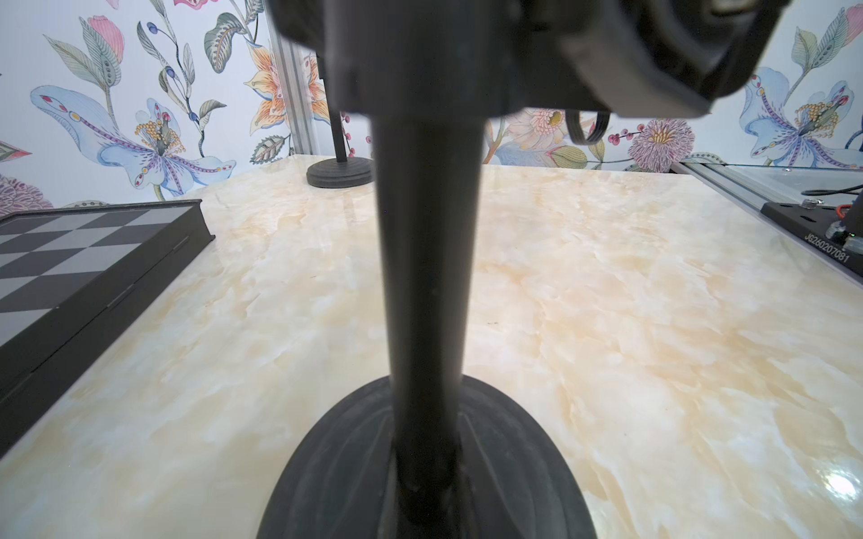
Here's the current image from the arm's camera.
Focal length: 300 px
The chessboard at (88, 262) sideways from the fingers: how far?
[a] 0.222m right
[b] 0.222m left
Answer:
[b] 0.222m left
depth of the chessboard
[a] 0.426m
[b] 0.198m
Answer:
[b] 0.198m
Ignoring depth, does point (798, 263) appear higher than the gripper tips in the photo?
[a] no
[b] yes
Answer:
[b] yes
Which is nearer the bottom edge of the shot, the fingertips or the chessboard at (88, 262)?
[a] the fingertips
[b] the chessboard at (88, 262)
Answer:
[a] the fingertips
